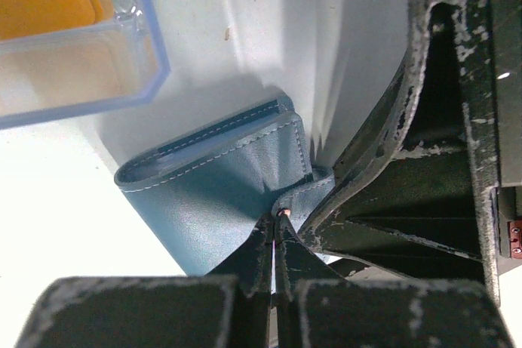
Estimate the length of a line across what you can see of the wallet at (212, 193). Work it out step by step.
Actual span ≈ 7.2 cm
Edge pixels: (148, 225), (306, 149)
Span in the image = √((306 − 148)² + (225 − 149)²) = 175 px
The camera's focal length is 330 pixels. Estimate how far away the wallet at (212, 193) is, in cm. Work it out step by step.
Distance from the camera = focal length × actual span ÷ span in the image = 330 × 7.2 ÷ 175 = 13.6 cm
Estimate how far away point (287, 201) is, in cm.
14.7
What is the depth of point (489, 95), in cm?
6.8
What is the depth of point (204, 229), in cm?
14.1
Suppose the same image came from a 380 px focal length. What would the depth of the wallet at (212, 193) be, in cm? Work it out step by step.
Distance from the camera = focal length × actual span ÷ span in the image = 380 × 7.2 ÷ 175 = 15.6 cm
